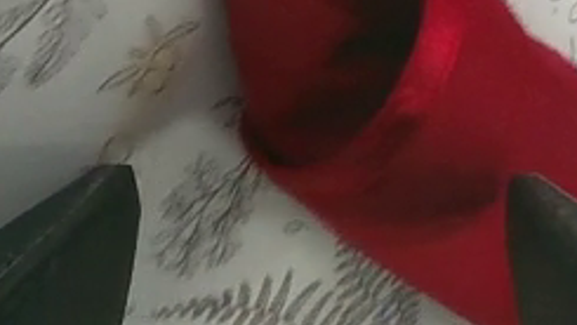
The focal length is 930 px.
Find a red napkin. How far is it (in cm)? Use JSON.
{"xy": [399, 88], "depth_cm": 14.0}
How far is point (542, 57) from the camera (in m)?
0.171
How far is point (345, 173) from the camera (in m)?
0.149
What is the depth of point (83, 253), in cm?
12.1
